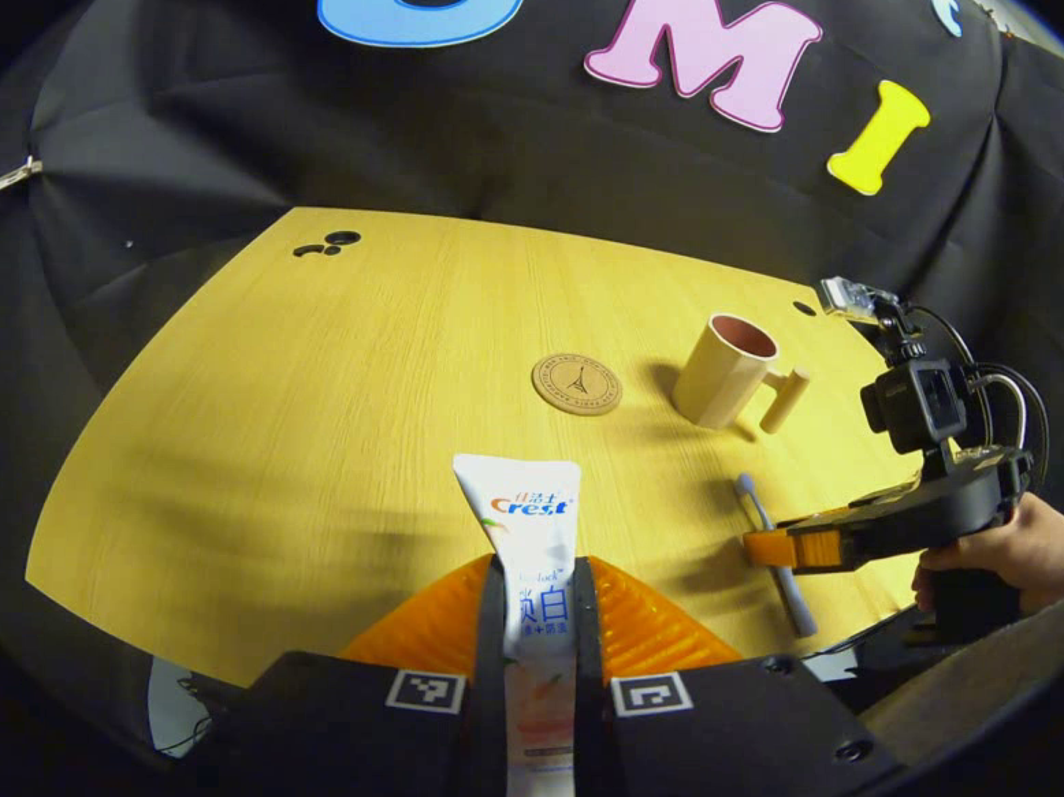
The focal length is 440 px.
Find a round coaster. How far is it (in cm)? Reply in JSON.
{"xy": [575, 379], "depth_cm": 43.0}
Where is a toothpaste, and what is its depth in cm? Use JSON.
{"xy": [520, 492], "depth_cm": 13.6}
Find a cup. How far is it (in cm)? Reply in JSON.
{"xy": [726, 372], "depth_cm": 37.3}
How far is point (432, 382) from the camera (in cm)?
38.5
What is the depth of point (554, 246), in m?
0.684
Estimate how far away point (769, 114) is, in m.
0.541
